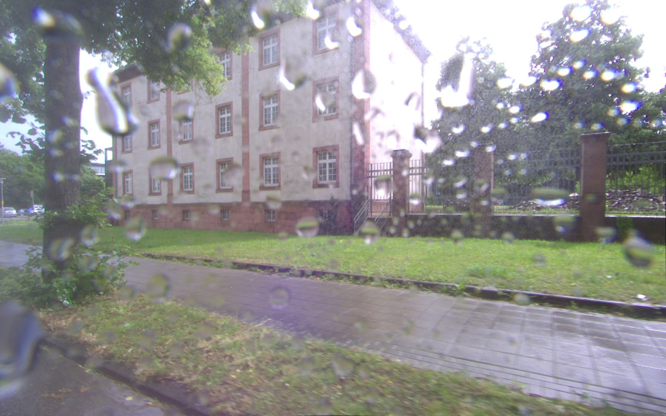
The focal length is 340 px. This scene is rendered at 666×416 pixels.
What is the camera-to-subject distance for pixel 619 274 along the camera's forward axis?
223 inches

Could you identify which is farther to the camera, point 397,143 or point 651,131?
point 651,131

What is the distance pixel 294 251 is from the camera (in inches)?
370

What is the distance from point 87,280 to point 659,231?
15.1 metres

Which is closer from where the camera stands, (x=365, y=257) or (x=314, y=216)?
(x=365, y=257)

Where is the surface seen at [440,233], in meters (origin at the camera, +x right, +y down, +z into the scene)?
(4.51, 0.78, 14.38)

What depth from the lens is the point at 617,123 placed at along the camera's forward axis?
2309 centimetres

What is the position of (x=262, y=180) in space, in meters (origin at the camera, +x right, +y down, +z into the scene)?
(-4.13, -1.89, 19.69)

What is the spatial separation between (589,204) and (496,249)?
4979mm

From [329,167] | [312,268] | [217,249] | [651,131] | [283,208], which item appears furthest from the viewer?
[651,131]

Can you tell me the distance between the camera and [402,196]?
15208 millimetres

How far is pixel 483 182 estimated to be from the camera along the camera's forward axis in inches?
530

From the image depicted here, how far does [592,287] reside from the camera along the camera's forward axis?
5026 mm

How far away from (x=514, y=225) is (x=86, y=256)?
1316 cm

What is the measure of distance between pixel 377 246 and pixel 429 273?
3746 mm

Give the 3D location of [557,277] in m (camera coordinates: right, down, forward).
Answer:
(3.81, 1.03, 5.77)

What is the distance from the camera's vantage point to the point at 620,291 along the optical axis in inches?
191

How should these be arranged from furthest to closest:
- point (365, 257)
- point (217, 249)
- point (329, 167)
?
point (329, 167) > point (217, 249) > point (365, 257)

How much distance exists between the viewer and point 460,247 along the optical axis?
9.65 metres

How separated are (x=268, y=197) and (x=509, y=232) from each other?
40.6 feet

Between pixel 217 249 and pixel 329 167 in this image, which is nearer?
pixel 217 249

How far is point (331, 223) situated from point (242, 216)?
6.36 meters

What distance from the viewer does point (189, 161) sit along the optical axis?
76.1 feet
